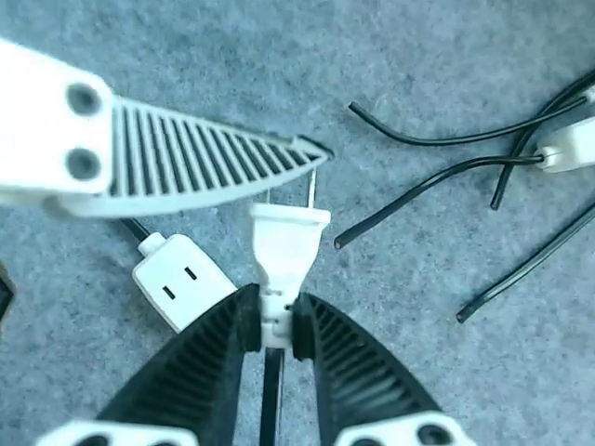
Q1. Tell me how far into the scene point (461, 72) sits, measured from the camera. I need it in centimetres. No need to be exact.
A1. About 22 cm.

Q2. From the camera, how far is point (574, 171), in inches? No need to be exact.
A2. 9 in.

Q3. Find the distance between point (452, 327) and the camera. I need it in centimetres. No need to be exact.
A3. Estimated at 21 cm.

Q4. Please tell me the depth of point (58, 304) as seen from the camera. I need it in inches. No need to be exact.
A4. It's roughly 7 in from the lens.

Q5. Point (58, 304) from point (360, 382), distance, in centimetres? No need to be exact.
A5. Somewhere around 16 cm.

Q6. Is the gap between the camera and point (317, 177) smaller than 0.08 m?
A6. no

